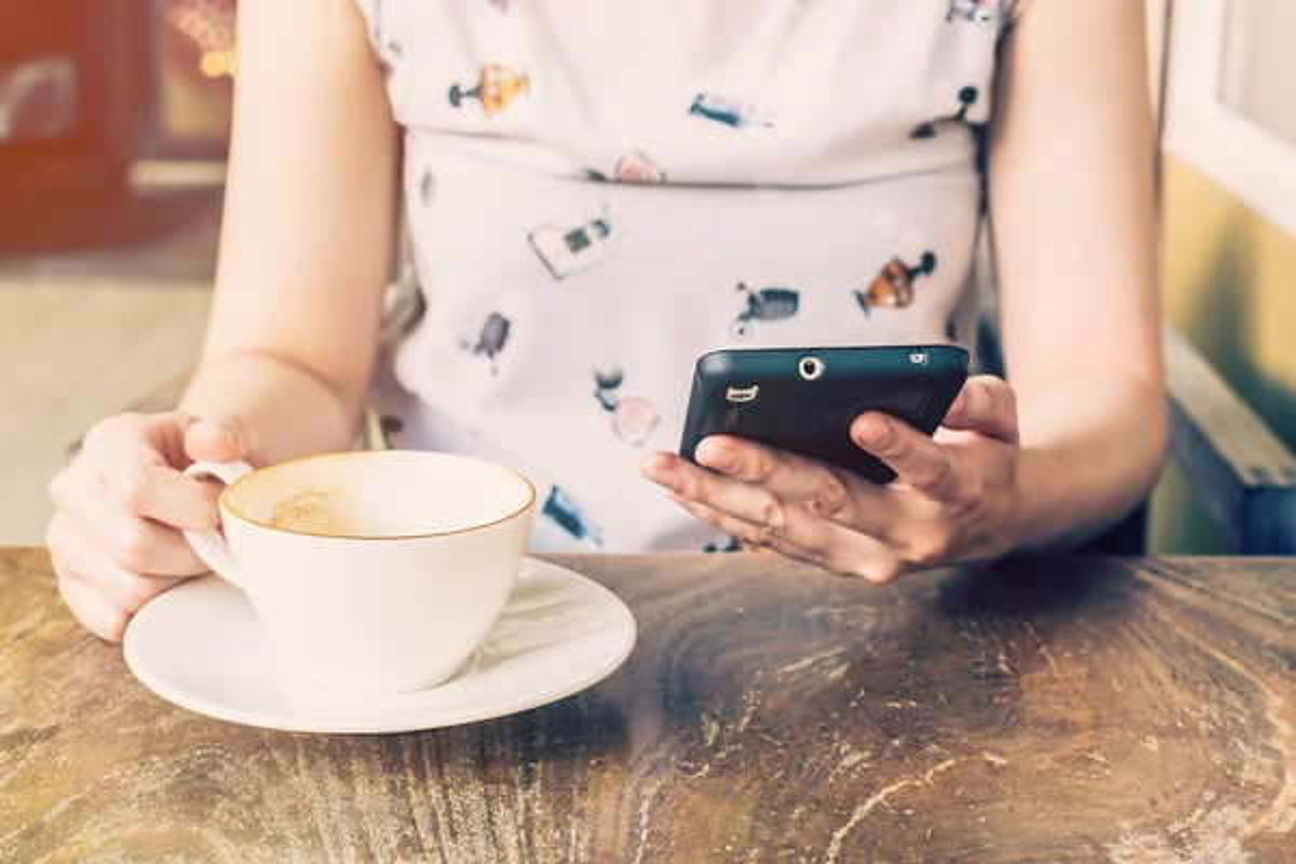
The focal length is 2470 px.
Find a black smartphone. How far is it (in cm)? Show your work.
Pixel: (821, 398)
Endpoints: (690, 407), (962, 387)
Size in pixels = √((962 - 690)² + (407 - 387)²) = 273 px
Physical size ≈ 8.2 cm
Depth = focal length · physical size / size in pixels = 2470 · 8.2 / 273 = 74.2 cm
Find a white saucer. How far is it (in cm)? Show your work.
Pixel: (491, 685)
Endpoints: (132, 668), (629, 651)
Size in pixels = √((629 - 132)² + (668 - 651)²) = 497 px
Physical size ≈ 15.1 cm
Depth = focal length · physical size / size in pixels = 2470 · 15.1 / 497 = 75.0 cm
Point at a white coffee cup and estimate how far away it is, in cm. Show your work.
Pixel: (372, 558)
Endpoints: (195, 549), (519, 567)
Size in pixels = √((519 - 195)² + (567 - 549)²) = 324 px
Physical size ≈ 9.5 cm
Depth = focal length · physical size / size in pixels = 2470 · 9.5 / 324 = 72.4 cm
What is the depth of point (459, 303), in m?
1.06
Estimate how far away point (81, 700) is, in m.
0.76
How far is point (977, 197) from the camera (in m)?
1.07
